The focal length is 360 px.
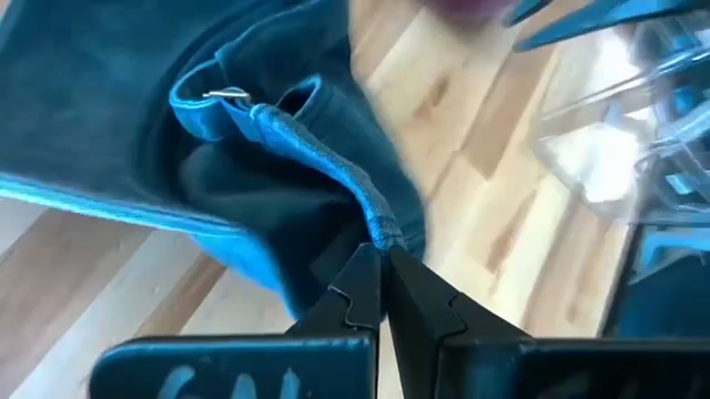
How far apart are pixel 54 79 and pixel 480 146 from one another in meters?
0.283

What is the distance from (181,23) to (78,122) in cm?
7.9

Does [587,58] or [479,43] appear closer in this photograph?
[479,43]

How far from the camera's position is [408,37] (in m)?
0.279

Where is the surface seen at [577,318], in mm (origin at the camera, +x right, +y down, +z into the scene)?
(200, 106, 324)

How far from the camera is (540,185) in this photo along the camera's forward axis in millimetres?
324

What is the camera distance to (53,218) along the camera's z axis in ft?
0.574

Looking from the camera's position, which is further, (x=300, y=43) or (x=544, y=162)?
(x=544, y=162)

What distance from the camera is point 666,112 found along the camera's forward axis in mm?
434

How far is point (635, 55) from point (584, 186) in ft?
0.654

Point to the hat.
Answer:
(255, 166)

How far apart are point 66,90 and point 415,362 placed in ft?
0.705

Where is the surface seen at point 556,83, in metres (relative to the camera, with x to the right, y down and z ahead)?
(0.195, -0.117, 0.350)

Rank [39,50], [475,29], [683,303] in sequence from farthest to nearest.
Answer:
[683,303]
[475,29]
[39,50]

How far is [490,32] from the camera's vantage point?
31.9cm

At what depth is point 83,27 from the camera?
0.188m

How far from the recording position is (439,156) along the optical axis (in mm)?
279

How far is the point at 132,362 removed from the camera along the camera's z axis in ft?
0.111
